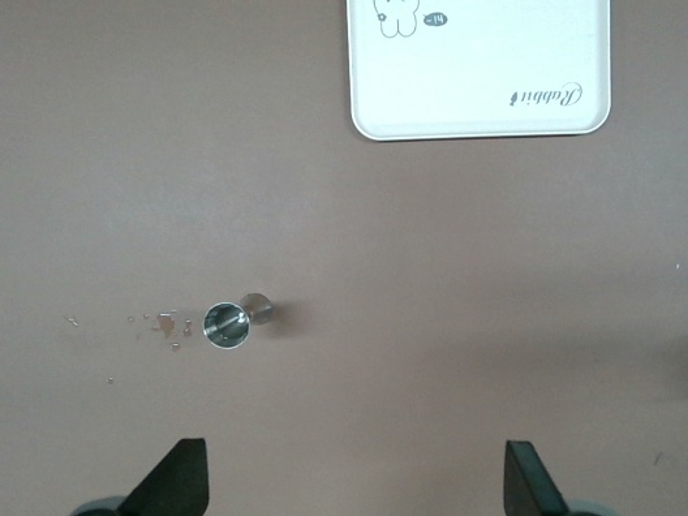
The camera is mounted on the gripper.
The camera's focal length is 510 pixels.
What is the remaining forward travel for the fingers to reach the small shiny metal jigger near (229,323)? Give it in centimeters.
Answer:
35 cm
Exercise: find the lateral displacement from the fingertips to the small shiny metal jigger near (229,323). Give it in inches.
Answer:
6 in to the left
